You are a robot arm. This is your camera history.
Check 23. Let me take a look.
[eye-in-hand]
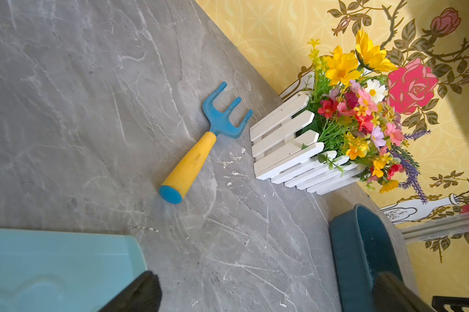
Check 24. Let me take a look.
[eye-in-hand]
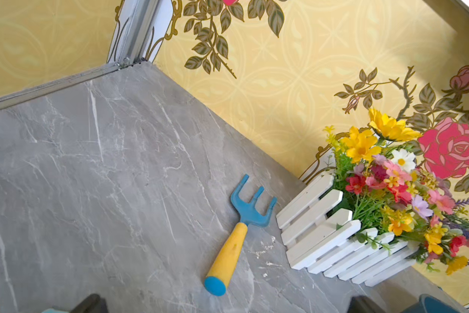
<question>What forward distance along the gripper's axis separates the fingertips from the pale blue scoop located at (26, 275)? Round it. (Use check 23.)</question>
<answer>That'd be 0.04 m.</answer>
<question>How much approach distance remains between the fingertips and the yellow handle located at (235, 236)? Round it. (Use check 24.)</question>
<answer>Approximately 0.19 m.</answer>
